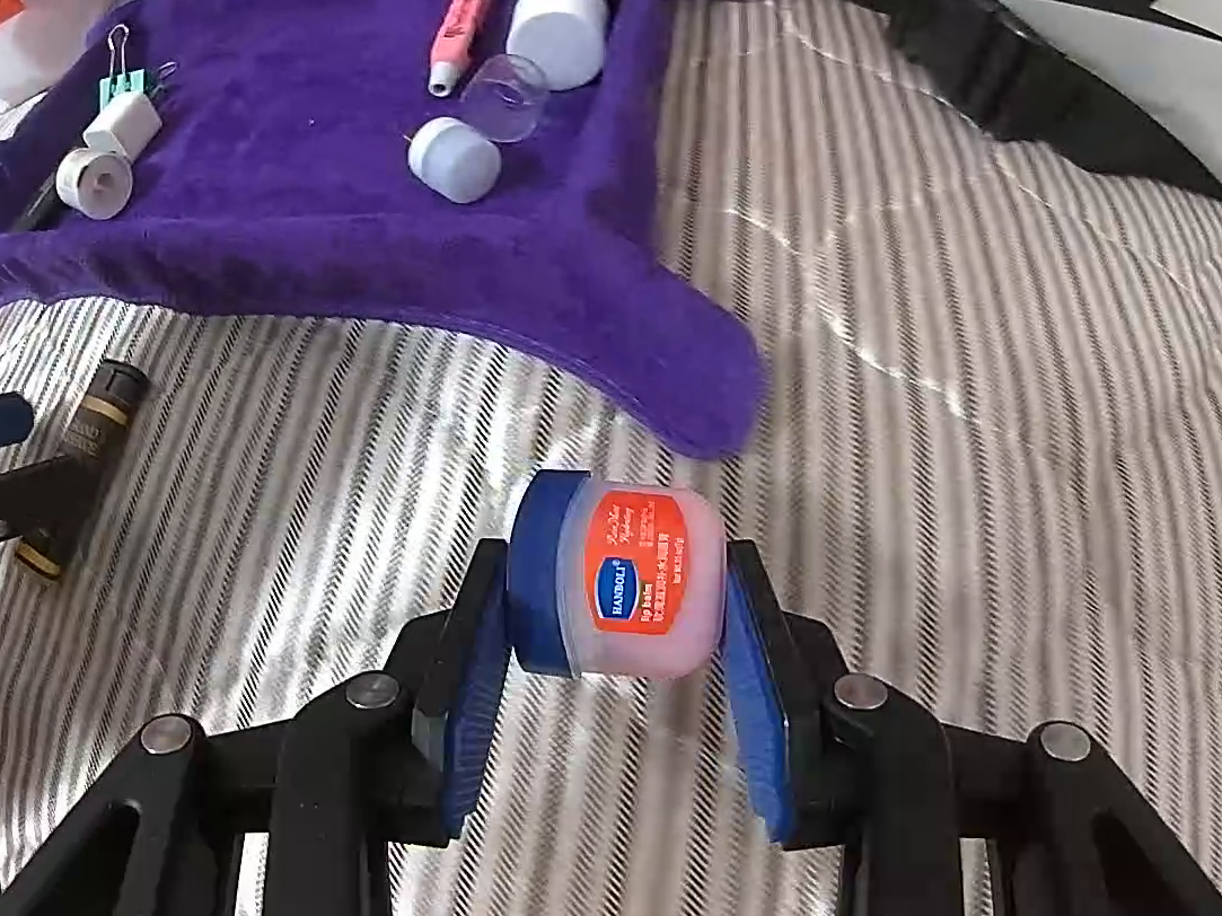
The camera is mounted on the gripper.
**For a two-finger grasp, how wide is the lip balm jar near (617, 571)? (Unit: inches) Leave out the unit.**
1.4

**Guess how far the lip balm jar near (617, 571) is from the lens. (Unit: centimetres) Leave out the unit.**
10.5

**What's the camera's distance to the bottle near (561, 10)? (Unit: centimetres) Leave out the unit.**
21.5

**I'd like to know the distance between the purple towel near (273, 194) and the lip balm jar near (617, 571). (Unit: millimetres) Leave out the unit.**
205

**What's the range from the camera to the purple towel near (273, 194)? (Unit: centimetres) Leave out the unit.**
23.0

